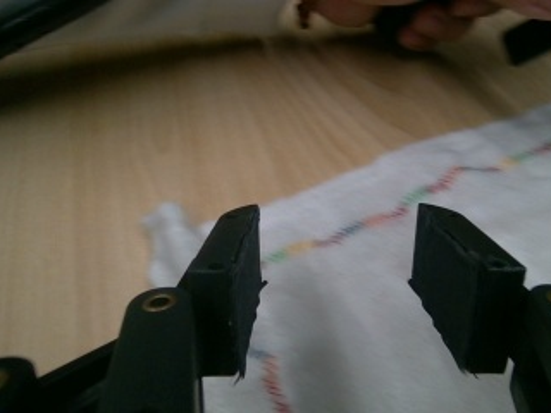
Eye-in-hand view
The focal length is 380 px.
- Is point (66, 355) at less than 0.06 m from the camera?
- No
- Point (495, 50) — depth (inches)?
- I'd estimate 8.6 in.
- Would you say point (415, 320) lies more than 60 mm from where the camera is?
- Yes
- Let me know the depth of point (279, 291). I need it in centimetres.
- It's roughly 14.6 cm from the lens.
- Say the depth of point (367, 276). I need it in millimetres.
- 146 mm or so.
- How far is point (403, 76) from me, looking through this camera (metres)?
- Roughly 0.210 m from the viewpoint.
